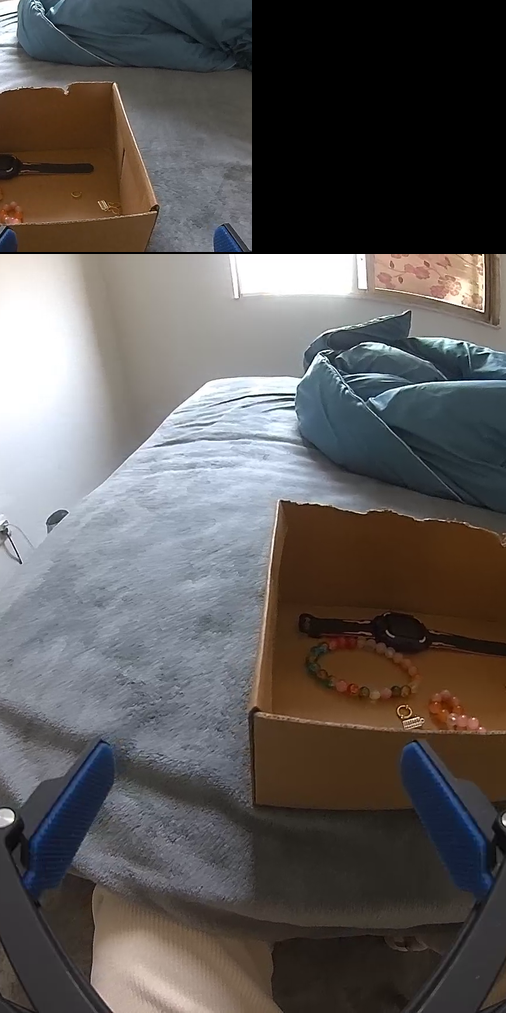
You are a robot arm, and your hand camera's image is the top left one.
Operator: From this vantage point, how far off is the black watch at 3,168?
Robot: Maybe 32.6 cm.
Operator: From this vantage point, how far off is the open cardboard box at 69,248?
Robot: Maybe 17.7 cm.
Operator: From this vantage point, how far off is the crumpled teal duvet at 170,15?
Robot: Maybe 58.7 cm.
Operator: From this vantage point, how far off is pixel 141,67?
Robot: Maybe 66.4 cm.
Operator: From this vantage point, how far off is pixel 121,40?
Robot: Maybe 62.1 cm.
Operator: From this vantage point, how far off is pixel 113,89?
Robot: Maybe 33.6 cm.
